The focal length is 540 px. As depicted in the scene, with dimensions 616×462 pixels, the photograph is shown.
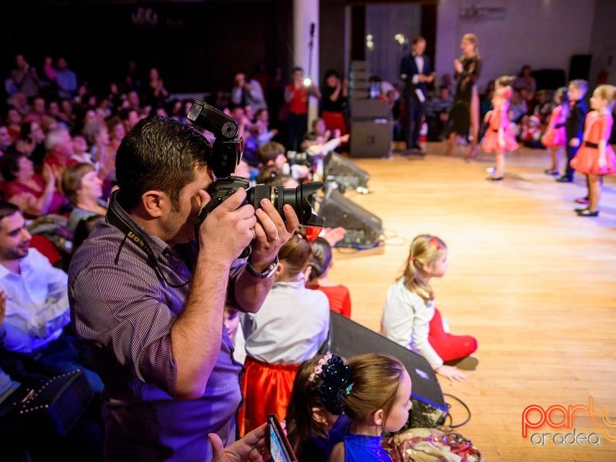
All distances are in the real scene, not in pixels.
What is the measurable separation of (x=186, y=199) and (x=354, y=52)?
1075cm

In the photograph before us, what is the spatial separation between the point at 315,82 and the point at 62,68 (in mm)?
4477

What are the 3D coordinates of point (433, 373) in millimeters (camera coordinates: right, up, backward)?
(561, -639, -2422)

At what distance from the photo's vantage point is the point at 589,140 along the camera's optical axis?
512 centimetres

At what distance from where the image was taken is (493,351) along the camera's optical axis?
9.57ft

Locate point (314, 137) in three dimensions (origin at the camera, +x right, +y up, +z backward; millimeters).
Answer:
(70, 1028, -5906)

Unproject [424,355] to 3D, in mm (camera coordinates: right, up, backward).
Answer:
(571, -611, -2649)

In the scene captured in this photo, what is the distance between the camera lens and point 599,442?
224cm

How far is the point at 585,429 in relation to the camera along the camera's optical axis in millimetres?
2327

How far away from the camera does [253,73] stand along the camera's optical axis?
10938 millimetres

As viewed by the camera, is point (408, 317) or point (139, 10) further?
point (139, 10)

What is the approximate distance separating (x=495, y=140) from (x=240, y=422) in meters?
5.53

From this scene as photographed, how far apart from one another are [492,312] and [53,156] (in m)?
3.77

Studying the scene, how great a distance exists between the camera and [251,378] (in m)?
2.17

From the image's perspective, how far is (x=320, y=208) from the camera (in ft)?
14.1

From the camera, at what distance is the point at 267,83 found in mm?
10243

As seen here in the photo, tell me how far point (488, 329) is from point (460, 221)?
2.05m

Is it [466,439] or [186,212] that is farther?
[466,439]

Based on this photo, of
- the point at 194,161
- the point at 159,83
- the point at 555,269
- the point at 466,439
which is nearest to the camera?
the point at 194,161

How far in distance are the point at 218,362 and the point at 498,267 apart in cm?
320

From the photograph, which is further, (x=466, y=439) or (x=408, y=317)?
(x=408, y=317)

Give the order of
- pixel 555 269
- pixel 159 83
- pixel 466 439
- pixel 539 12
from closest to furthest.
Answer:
pixel 466 439
pixel 555 269
pixel 159 83
pixel 539 12

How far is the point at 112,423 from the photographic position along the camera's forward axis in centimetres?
117
